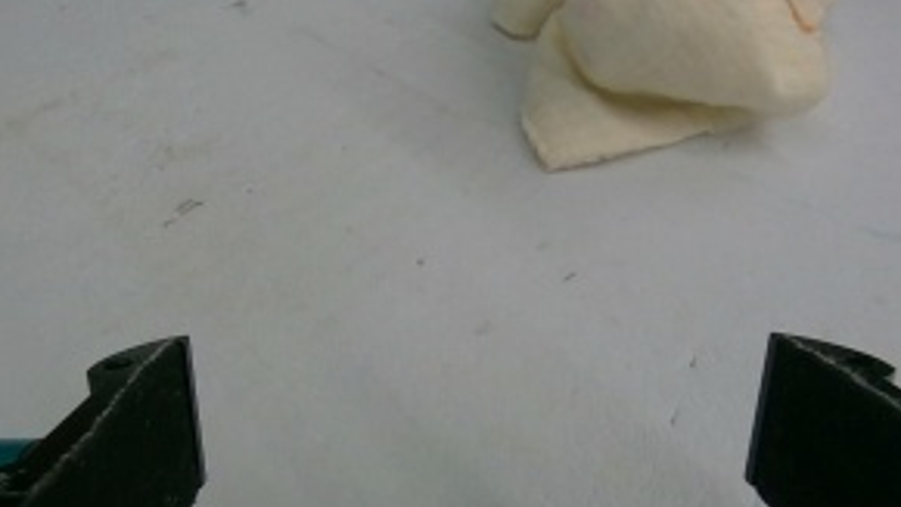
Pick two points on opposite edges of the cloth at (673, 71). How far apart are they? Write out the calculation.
Actual size ~ 9.4 cm
Edge pixels: (529, 71), (824, 71)
Apparent size = 824 - 529 = 295 px
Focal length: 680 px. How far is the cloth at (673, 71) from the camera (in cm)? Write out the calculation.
Depth = focal length * actual size / apparent size = 680 * 9.4 / 295 = 21.7 cm
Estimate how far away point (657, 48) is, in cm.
20.8
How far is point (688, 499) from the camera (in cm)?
15.2
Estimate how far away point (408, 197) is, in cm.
22.3
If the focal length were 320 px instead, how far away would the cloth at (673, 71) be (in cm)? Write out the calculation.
Depth = focal length * actual size / apparent size = 320 * 9.4 / 295 = 10.2 cm
